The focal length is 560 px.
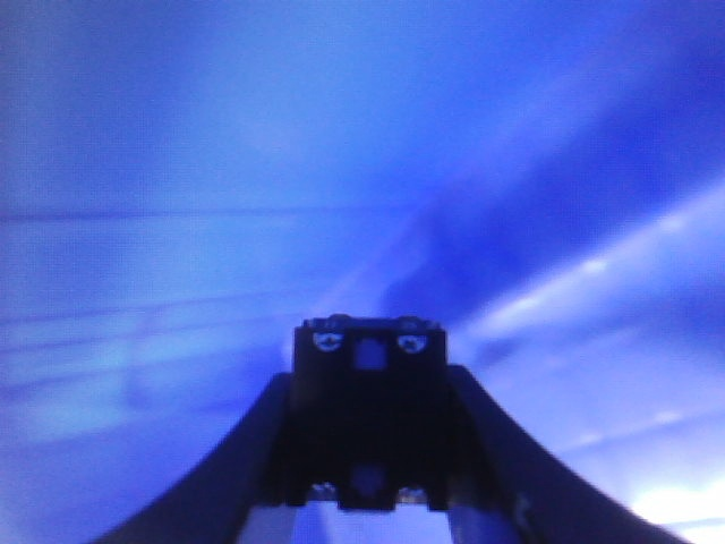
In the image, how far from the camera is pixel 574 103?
142 millimetres

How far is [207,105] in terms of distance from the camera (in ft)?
0.382

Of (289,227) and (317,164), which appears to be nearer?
(317,164)

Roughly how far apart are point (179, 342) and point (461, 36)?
0.180 metres

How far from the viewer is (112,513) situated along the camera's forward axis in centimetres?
22.2

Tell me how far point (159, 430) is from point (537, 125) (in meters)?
0.198

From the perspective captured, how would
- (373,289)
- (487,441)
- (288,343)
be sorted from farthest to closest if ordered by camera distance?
1. (288,343)
2. (373,289)
3. (487,441)

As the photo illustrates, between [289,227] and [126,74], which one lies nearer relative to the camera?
[126,74]

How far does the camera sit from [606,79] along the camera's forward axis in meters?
0.135

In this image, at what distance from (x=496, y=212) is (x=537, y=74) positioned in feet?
0.133

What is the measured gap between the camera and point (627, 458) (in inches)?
5.40

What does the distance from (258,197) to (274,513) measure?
101mm

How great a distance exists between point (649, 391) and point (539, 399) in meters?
0.033

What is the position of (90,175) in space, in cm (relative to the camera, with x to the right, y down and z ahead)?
(-6.0, -1.9, 12.5)

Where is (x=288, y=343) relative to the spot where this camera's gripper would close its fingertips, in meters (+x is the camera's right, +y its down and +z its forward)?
(-0.039, 0.011, 0.166)

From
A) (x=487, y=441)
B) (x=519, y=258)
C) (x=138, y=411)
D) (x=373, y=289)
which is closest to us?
(x=487, y=441)

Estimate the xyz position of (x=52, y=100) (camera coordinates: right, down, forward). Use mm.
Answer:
(-56, -29, 103)

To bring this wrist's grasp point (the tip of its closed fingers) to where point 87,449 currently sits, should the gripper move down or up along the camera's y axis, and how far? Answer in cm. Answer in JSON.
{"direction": "down", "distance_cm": 4.5}

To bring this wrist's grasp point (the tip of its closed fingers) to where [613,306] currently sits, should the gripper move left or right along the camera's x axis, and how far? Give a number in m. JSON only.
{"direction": "right", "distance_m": 0.059}

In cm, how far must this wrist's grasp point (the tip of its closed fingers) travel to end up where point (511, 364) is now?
6.4

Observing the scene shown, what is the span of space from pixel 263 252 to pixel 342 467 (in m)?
0.118

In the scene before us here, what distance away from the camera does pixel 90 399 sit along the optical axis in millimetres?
234

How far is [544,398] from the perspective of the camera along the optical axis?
0.156 metres

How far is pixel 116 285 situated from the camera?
0.177 meters

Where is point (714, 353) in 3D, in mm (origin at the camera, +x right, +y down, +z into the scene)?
(75, 20, 119)

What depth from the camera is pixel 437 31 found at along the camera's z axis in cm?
11.7

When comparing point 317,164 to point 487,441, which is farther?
point 317,164
